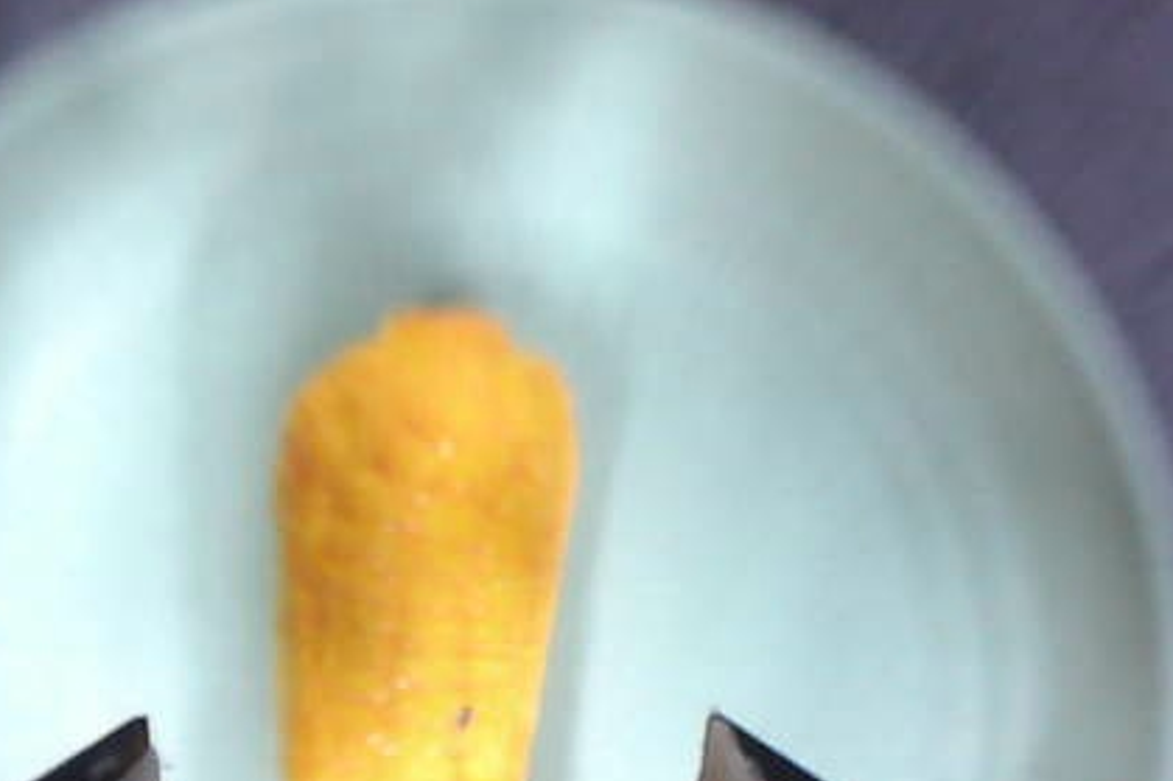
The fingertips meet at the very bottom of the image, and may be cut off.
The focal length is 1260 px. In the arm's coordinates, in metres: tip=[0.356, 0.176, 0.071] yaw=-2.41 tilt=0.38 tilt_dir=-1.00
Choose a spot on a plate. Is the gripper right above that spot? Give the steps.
Plate: pixel (880, 524)
Going straight down, the gripper lands at: (421, 719)
Gap right in the picture ≈ 0.070 m
Gap up in the picture ≈ 0.024 m
Picture right, in the arm's axes = (cos(yaw), sin(yaw)) = (cos(-2.41), sin(-2.41)) = (-0.744, -0.668)
Picture up, in the arm's axes = (-sin(yaw), cos(yaw)) = (0.668, -0.744)
Move = gap right * picture right + gap up * picture up = 0.070 * (-0.744, -0.668) + 0.024 * (0.668, -0.744) = (-0.036, -0.065) m
Target = tip + move = (0.356, 0.176) + (-0.036, -0.065) = (0.320, 0.111) m
Length of the move = sqrt((-0.036)^2 + (-0.065)^2) = 0.074 m
Lined up (within 0.02 m)? 0.074 >= 0.02, so no
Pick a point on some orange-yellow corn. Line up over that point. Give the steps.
Orange-yellow corn: pixel (426, 454)
Going straight down, the gripper lands at: (421, 719)
Gap right in the picture ≈ 0.000 m
Gap up in the picture ≈ 0.033 m
Picture right, in the arm's axes = (cos(yaw), sin(yaw)) = (cos(-2.41), sin(-2.41)) = (-0.744, -0.668)
Picture up, in the arm's axes = (-sin(yaw), cos(yaw)) = (0.668, -0.744)
Move = gap right * picture right + gap up * picture up = 0.000 * (-0.744, -0.668) + 0.033 * (0.668, -0.744) = (0.022, -0.025) m
Target = tip + move = (0.356, 0.176) + (0.022, -0.025) = (0.378, 0.151) m
Length of the move = sqrt(0.022^2 + (-0.025)^2) = 0.033 m
Already lined up (within 0.02 m)? 0.033 >= 0.02, so no
